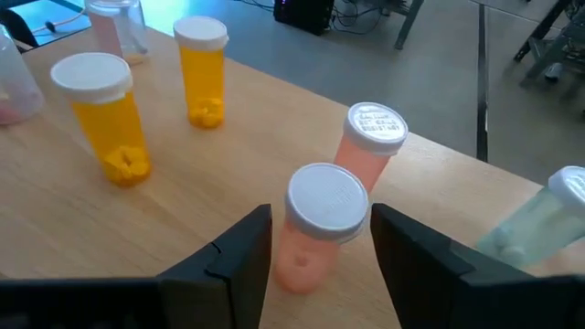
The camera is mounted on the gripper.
(1) If a cursor moved straight across the picture from left to right, would it pass the pale bottle at column 538, row 220 before the white-capped pink bottle at column 315, row 232?
Solution: No
(2) Using only one horizontal arrow key, which one, left or right, walks a crosshair from the pale bottle at column 538, row 220 onto the white-capped pink bottle at column 315, row 232?
Solution: Left
